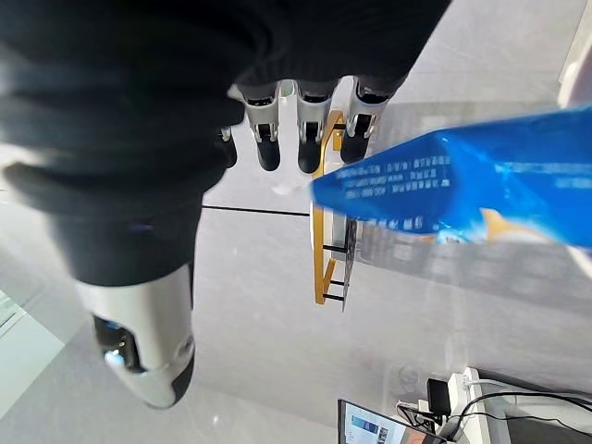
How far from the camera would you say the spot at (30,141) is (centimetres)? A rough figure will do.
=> About 6 centimetres
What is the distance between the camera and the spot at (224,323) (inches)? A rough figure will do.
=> About 40 inches
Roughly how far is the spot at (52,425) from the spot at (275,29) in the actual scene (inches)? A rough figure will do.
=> About 66 inches
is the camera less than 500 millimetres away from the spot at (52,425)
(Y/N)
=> N
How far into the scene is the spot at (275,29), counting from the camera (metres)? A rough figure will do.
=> About 0.06 metres
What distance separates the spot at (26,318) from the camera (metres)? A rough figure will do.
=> About 1.53 metres
